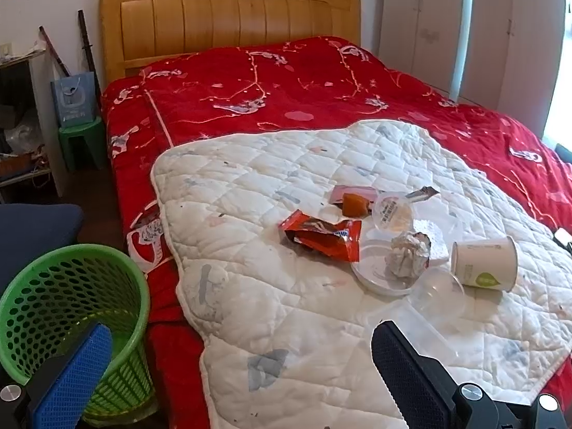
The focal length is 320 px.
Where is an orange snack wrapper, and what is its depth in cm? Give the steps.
Location: (337, 241)
Endpoints: (280, 228), (358, 241)
Size in the image = √((358 − 280)² + (241 − 228)²) = 79 px
Physical size ≈ 9.8 cm
Distance from the camera = focal length × physical size / size in the image = 320 × 9.8 / 79 = 39.7 cm
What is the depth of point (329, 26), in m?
1.831
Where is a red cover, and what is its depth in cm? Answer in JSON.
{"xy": [322, 82], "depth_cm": 143.5}
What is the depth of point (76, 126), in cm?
156.6
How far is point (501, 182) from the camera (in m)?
0.638
